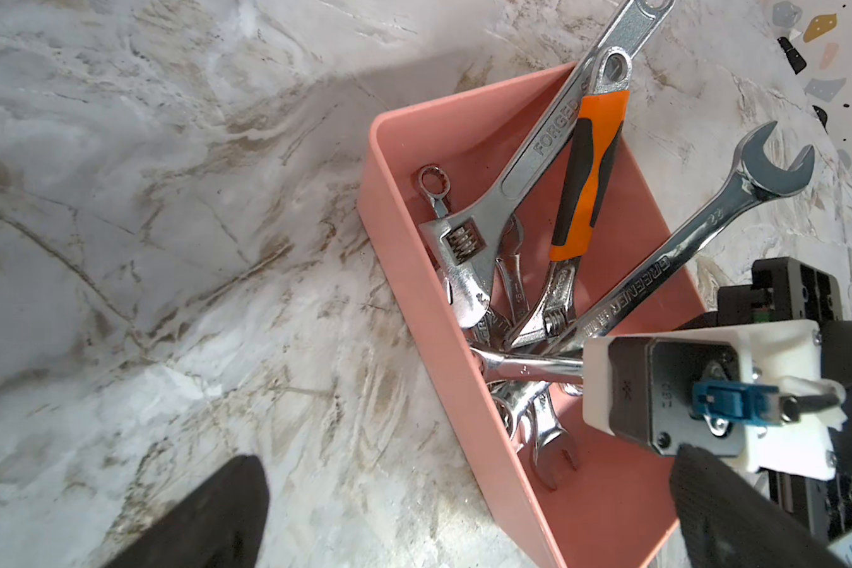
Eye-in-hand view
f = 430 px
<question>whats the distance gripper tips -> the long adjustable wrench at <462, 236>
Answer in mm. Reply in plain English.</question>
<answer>About 164 mm.</answer>
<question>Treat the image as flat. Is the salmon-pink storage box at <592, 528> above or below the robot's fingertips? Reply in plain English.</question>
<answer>The salmon-pink storage box at <592, 528> appears below the robot's fingertips in the image.</answer>
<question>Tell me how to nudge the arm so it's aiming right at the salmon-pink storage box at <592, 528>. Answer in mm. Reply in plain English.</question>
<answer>67 mm right and 155 mm down should do it.</answer>
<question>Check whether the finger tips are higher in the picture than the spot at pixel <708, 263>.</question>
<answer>No.</answer>
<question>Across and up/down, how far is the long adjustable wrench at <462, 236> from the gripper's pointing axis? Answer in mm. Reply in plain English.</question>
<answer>In gripper coordinates, pointing the fingers straight at the long adjustable wrench at <462, 236> calls for a shift of 5 mm left and 30 mm down.</answer>
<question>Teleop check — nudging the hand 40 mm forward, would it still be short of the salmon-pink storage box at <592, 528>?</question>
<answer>yes</answer>
